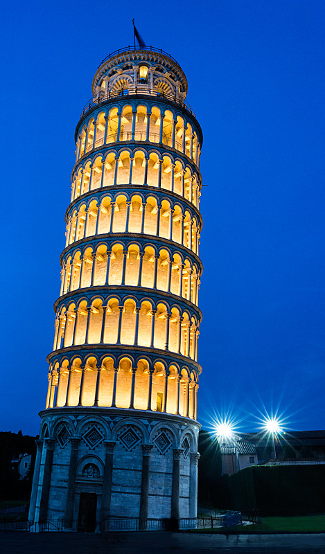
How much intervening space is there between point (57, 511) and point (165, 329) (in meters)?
12.9

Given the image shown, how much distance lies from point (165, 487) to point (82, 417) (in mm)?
6638

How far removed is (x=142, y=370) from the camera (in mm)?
30156

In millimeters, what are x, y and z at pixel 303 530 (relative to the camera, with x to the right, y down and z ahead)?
(7766, 14021, 25234)

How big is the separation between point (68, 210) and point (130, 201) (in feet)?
22.2

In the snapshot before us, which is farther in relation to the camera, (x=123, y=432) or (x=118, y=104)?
(x=118, y=104)

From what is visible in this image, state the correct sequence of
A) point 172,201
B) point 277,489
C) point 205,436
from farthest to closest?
point 205,436 > point 277,489 > point 172,201

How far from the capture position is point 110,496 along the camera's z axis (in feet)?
86.1

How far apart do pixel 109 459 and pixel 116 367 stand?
540 centimetres

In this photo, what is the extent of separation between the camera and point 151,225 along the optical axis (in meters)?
34.0

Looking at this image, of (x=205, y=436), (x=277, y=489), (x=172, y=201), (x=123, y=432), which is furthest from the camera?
(x=205, y=436)

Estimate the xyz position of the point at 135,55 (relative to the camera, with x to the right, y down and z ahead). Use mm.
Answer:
(-2433, -19935, 41156)

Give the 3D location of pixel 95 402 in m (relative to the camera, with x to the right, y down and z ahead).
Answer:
(-4.10, 7.76, 28.19)

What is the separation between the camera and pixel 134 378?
2878 centimetres

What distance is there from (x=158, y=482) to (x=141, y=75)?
110 ft

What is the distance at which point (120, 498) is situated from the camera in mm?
26391

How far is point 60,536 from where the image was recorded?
23281 mm

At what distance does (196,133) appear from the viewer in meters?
40.4

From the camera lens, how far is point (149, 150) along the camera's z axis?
35156mm

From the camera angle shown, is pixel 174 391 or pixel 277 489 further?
pixel 277 489

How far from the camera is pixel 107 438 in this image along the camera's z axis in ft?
89.1

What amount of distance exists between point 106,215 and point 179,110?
37.2 feet

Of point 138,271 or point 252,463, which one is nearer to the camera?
point 138,271
